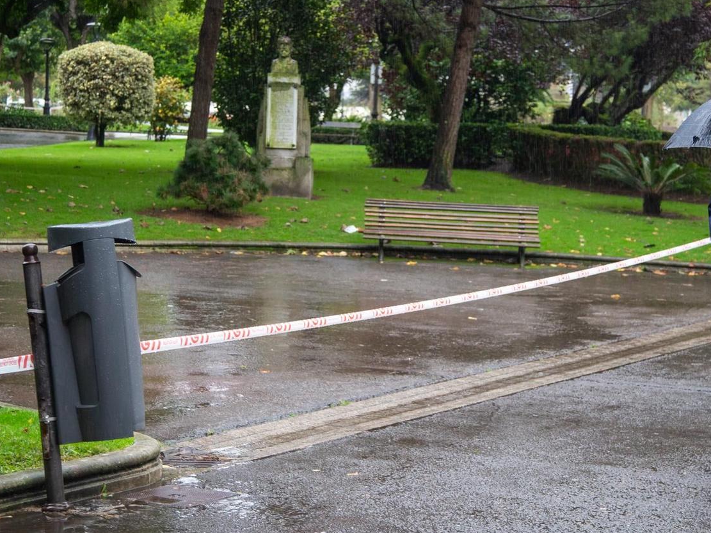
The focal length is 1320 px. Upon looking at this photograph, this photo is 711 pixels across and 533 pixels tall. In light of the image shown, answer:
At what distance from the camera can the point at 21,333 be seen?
10.9 metres

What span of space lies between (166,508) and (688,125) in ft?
15.7

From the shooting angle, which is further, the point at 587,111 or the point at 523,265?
the point at 587,111

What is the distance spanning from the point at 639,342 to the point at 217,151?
967 centimetres

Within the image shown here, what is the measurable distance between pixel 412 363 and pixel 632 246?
10205 mm

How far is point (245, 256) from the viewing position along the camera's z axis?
17.5m

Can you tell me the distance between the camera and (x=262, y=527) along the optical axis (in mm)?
6043

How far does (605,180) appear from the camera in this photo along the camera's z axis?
98.9ft

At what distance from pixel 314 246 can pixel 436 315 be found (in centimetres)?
575

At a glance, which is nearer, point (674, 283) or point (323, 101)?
point (674, 283)

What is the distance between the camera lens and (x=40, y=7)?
27.6 m

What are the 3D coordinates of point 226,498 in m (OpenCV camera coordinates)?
(-0.63, 1.13, 6.53)

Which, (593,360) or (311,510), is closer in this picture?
(311,510)

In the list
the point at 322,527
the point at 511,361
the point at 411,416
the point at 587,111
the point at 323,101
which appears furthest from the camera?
the point at 587,111

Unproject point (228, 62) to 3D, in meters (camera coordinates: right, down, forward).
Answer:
(-2.75, -4.41, 28.59)

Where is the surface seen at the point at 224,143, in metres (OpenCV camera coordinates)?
(-1.95, -1.84, 19.84)

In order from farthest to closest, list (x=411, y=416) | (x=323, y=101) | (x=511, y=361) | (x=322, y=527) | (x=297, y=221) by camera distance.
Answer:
(x=323, y=101) > (x=297, y=221) > (x=511, y=361) > (x=411, y=416) > (x=322, y=527)

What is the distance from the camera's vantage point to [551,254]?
18.0 meters

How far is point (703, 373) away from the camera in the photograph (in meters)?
10.0

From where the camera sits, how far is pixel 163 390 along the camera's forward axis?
9.02 m

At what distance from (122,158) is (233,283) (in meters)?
18.8

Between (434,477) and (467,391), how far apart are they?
235cm

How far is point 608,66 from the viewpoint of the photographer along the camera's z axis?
3489 centimetres
